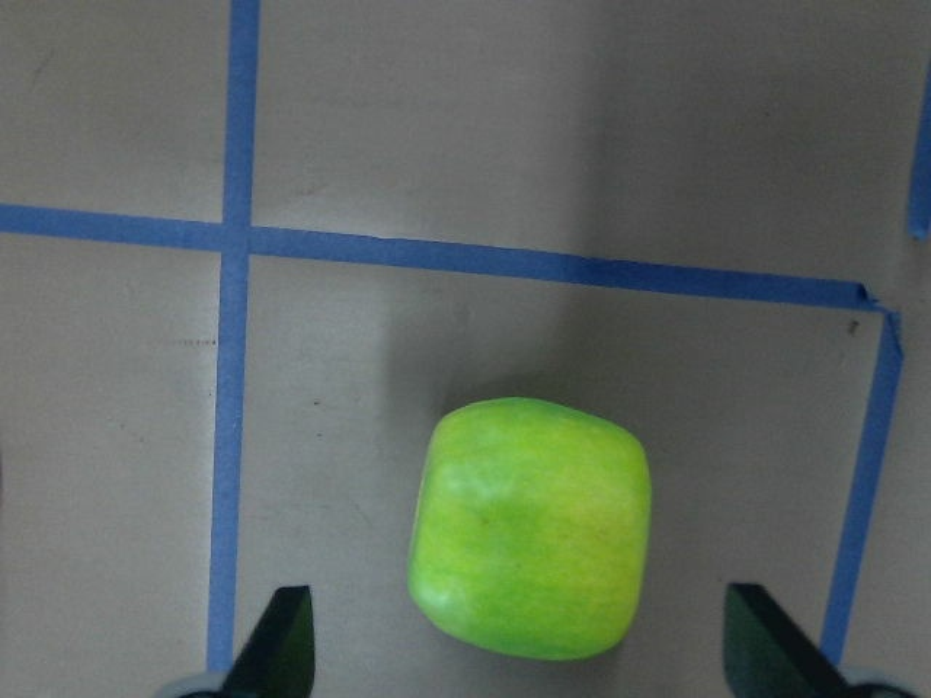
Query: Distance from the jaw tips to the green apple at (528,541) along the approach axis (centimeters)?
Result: 2.6 centimeters
